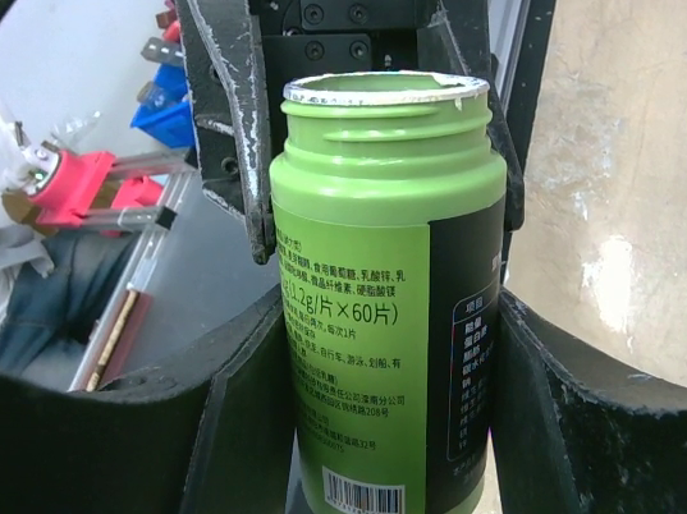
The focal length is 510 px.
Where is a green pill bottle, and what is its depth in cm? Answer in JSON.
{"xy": [386, 175], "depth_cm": 8.5}
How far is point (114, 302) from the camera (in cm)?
74.6
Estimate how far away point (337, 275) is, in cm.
9.1
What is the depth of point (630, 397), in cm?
6.3
